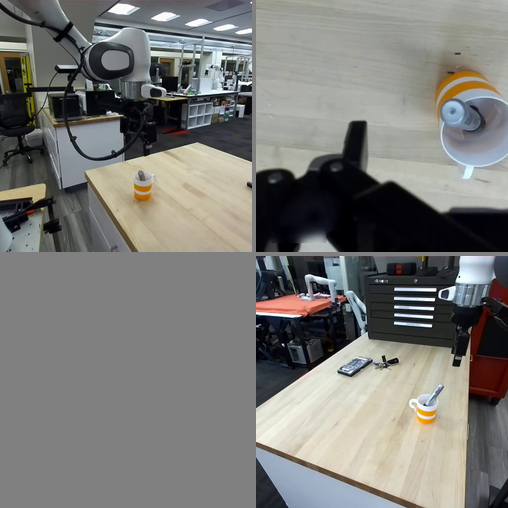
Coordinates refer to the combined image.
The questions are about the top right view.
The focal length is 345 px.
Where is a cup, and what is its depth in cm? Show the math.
Pixel: (488, 148)
Edges: (444, 78), (500, 160)
Size in pixels = sqrt((500 - 444)^2 + (160 - 78)^2) = 99 px
Actual size ≈ 10.3 cm
Depth = focal length * actual size / size in pixels = 345 * 10.3 / 99 = 35.9 cm
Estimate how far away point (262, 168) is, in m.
0.420
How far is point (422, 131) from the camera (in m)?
0.403
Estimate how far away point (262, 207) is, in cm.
9.3
